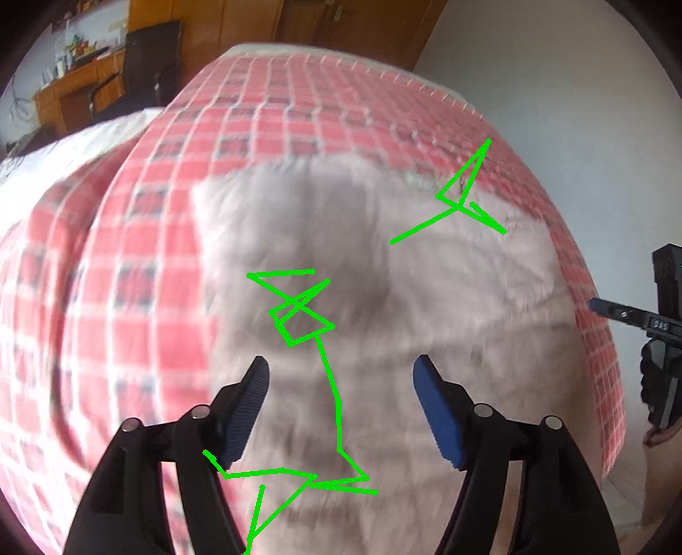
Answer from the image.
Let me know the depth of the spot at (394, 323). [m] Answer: About 0.202 m.
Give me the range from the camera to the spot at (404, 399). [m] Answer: About 0.172 m.
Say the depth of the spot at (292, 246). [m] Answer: About 0.207 m.
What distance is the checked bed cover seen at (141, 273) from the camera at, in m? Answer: About 0.172 m.
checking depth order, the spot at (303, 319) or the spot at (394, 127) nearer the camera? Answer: The spot at (303, 319).
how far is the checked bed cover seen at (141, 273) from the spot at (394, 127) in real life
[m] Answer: About 0.443 m.
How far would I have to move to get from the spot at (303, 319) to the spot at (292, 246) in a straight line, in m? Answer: About 0.063 m.
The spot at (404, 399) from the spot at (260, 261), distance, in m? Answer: About 0.147 m.
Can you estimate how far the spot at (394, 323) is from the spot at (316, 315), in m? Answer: About 0.062 m.
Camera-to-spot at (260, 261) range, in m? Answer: About 0.191 m.
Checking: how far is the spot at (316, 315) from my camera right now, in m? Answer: About 0.184 m.
